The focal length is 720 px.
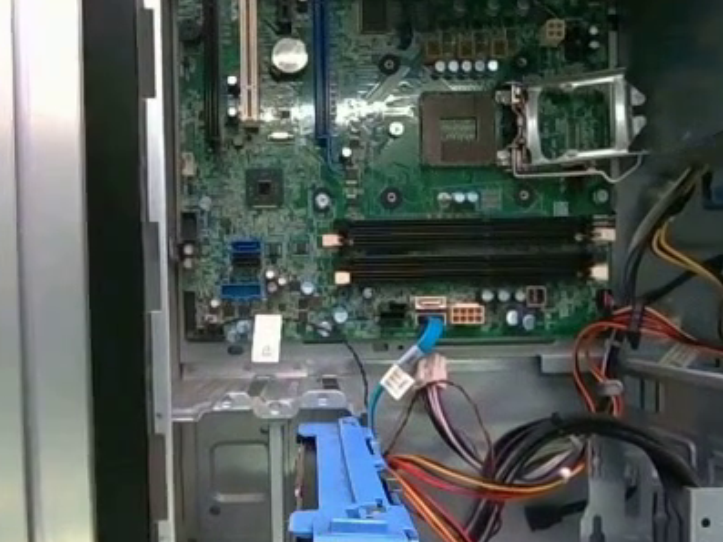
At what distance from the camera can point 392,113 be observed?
415mm

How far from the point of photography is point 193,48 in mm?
407

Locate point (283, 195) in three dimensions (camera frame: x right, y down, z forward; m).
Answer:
(-0.045, -0.042, 0.407)

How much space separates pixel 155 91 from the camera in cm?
25.7

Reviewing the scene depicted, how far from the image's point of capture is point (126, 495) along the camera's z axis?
245 mm

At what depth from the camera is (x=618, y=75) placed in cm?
40.1

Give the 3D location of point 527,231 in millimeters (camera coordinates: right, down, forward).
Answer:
(92, -21, 412)

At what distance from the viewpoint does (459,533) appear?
350 millimetres

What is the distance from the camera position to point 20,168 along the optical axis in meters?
0.42

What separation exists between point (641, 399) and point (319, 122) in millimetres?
229

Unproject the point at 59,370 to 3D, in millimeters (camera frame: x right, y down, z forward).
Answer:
(-181, 59, 415)

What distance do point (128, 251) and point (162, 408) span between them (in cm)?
5.7

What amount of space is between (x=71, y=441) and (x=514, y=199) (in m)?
0.30

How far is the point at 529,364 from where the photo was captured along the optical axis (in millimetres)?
426

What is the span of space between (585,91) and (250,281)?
21.7 centimetres

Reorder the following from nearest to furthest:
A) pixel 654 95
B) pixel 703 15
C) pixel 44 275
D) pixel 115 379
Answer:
pixel 115 379
pixel 703 15
pixel 654 95
pixel 44 275

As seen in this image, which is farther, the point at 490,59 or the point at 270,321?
the point at 490,59

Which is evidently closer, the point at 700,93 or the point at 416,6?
the point at 700,93

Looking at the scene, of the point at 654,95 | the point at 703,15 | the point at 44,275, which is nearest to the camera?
the point at 703,15

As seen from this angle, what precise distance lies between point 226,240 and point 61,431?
0.15 m

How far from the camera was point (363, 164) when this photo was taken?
0.41 meters

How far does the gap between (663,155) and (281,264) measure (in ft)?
0.68

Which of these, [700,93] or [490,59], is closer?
[700,93]
